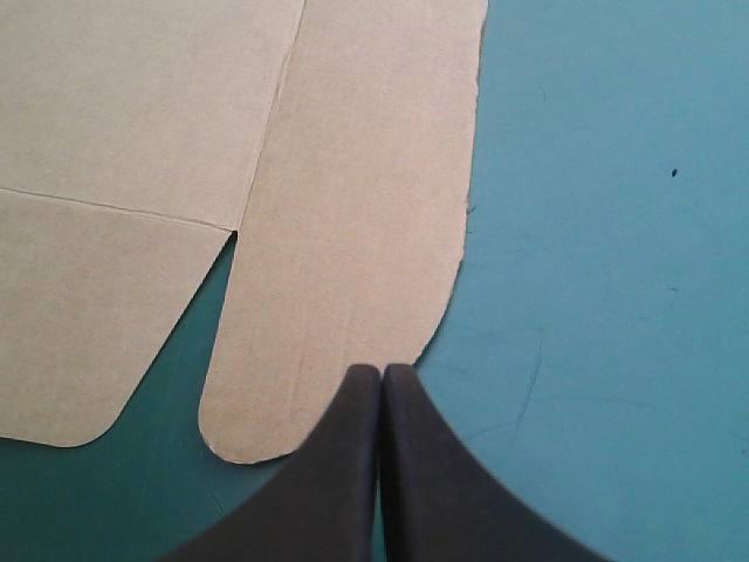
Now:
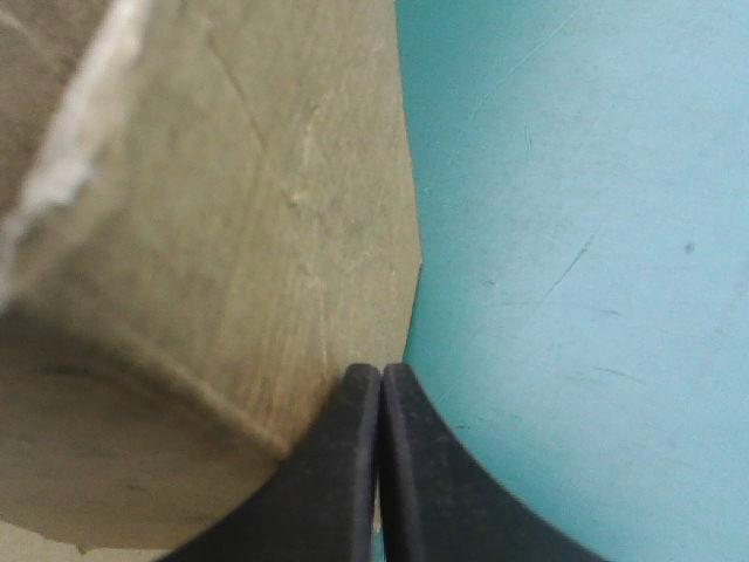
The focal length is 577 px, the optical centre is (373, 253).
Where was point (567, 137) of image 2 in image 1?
out of view
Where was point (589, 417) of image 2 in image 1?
[423, 56]
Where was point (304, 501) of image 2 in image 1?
on the gripper
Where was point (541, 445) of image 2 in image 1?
[397, 80]
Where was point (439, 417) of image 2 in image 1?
on the gripper
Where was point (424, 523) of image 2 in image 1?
on the gripper
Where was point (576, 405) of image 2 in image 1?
[413, 52]
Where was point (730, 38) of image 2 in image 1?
out of view
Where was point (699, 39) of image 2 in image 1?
out of view
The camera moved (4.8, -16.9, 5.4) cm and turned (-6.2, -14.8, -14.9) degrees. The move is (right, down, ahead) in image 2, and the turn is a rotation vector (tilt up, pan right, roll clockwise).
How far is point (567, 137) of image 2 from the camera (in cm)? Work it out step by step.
Same point in image 1: out of view, so can't triangulate
Estimated depth ≈ 24.3 cm
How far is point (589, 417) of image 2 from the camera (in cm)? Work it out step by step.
Same point in image 1: (423, 56)
Lens distortion: small
Corrected for the turn = (423, 56) rotated by (6.2, 14.8, 14.9) degrees = (650, 9)
Disparity in y = 9 - 417 = -408 px
Pixels from centre = 9 - 253 = -244 px
Depth = (focal length · move down - pixels from centre · move ahead) / disparity = (577 · (-16.9) - (-244) · 5.4) / (-408) = (-9751.3 - (-1317.6)) / (-408) = -8433.7 / (-408) = 20.7 cm
